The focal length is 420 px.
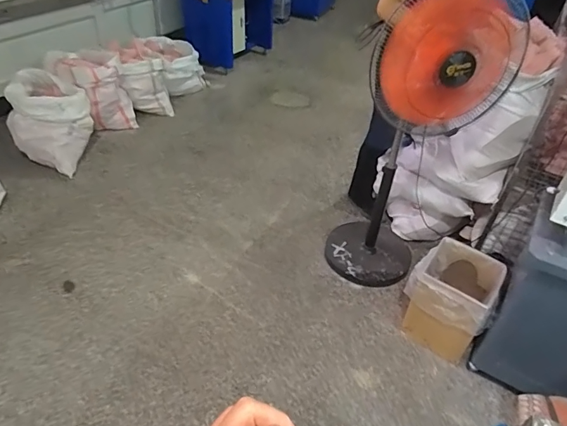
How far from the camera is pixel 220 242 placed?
2.194 metres

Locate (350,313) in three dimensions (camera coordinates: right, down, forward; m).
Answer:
(0.295, 0.447, 1.876)

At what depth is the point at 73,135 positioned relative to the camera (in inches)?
98.33

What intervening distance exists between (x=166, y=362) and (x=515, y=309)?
1.289 m

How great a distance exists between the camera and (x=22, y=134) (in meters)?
2.437

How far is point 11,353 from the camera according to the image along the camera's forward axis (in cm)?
163.6

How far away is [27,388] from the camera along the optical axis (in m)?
1.518

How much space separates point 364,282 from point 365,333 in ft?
0.968

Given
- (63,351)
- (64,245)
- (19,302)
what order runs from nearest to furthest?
(63,351), (19,302), (64,245)

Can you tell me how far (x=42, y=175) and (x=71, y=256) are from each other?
2.653 ft

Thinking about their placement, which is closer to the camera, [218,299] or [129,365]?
[129,365]

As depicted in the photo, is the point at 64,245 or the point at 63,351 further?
the point at 64,245

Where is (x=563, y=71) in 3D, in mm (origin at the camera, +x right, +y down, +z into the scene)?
(1055, -530, 1631)

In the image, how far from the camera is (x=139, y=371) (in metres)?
1.582

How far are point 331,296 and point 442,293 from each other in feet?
1.772

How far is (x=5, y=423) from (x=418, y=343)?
1.562 meters

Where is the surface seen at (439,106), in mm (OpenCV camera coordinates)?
(543, -371, 1499)

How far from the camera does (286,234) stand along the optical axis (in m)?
2.252

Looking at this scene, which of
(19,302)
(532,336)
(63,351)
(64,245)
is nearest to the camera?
(532,336)

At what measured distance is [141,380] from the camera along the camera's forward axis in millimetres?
1555

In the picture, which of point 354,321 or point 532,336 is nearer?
point 532,336

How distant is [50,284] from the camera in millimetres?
1898

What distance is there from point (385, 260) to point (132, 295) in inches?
48.21
